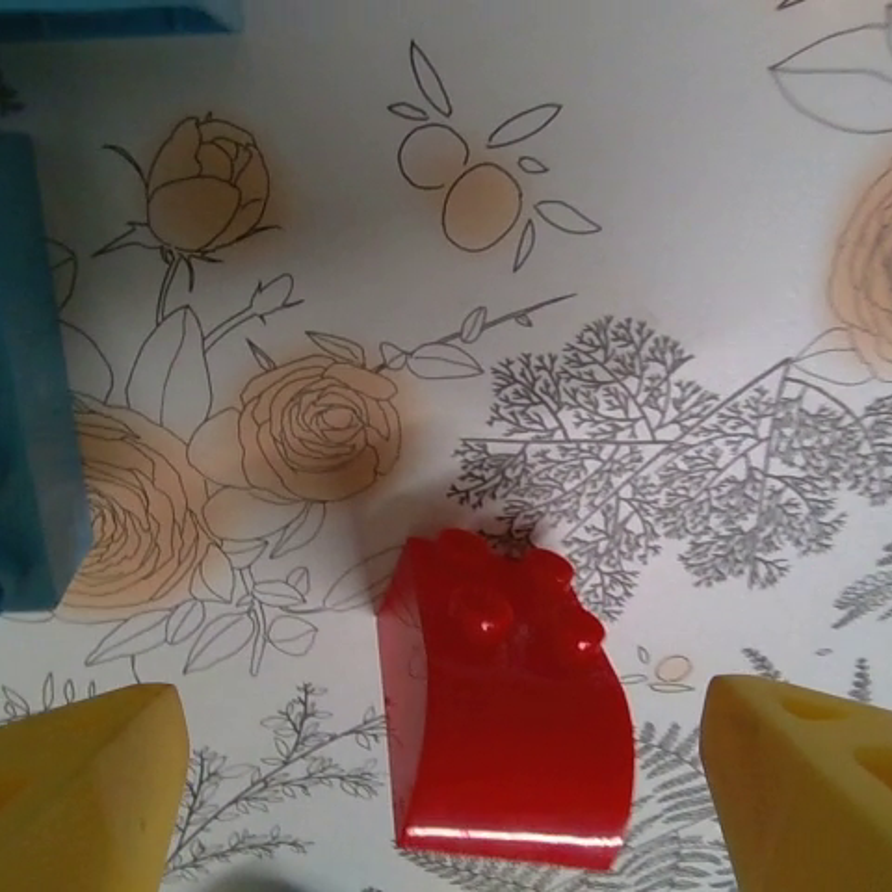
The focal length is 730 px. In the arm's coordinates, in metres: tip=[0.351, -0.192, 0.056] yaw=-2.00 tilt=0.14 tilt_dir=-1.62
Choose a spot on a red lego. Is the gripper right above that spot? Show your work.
Red lego: pixel (508, 714)
Going straight down, the gripper lands at: (438, 683)
Offset right in the image ≈ 0.010 m
Offset up in the image ≈ -0.004 m
Image right, in the arm's axes = (cos(yaw), sin(yaw)) = (cos(-2.00), sin(-2.00)) = (-0.416, -0.909)
Image up, in the arm's axes = (-sin(yaw), cos(yaw)) = (0.909, -0.416)
Move = offset right × image right + offset up × image up = 0.010 × (-0.416, -0.909) + (-0.004) × (0.909, -0.416) = (-0.008, -0.007) m
New position = tip + move = (0.351, -0.192) + (-0.008, -0.007) = (0.343, -0.199) m
Length of the move = √((-0.008)² + (-0.007)²) = 0.011 m
Lined up (within 0.02 m)? 0.011 < 0.02, so yes
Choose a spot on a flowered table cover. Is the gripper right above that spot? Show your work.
Flowered table cover: pixel (636, 287)
Going straight down, the gripper lands at: (438, 683)
Offset right in the image ≈ 0.037 m
Offset up in the image ≈ 0.047 m
Image right, in the arm's axes = (cos(yaw), sin(yaw)) = (cos(-2.00), sin(-2.00)) = (-0.416, -0.909)
Image up, in the arm's axes = (-sin(yaw), cos(yaw)) = (0.909, -0.416)
Move = offset right × image right + offset up × image up = 0.037 × (-0.416, -0.909) + 0.047 × (0.909, -0.416) = (0.027, -0.053) m
New position = tip + move = (0.351, -0.192) + (0.027, -0.053) = (0.378, -0.245) m
Length of the move = √(0.027² + (-0.053)²) = 0.059 m
Lined up (within 0.02 m)? 0.059 ≥ 0.02, so no
